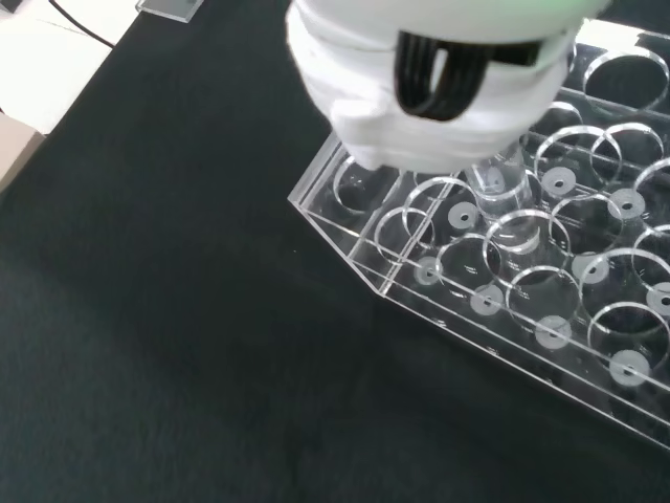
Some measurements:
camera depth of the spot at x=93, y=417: 26.8 cm
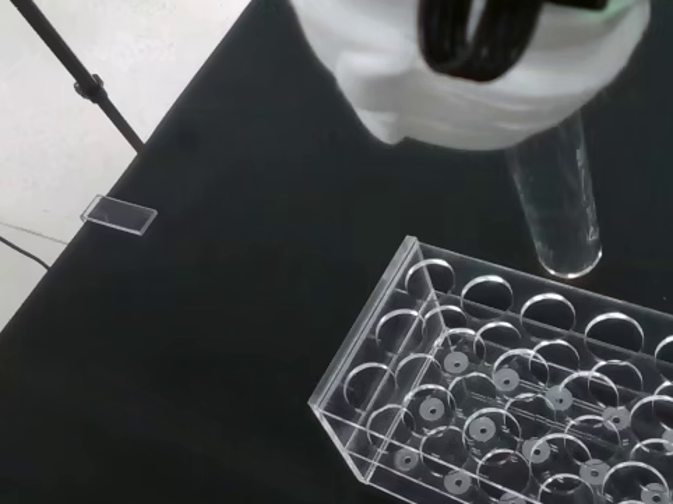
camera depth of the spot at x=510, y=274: 38.4 cm
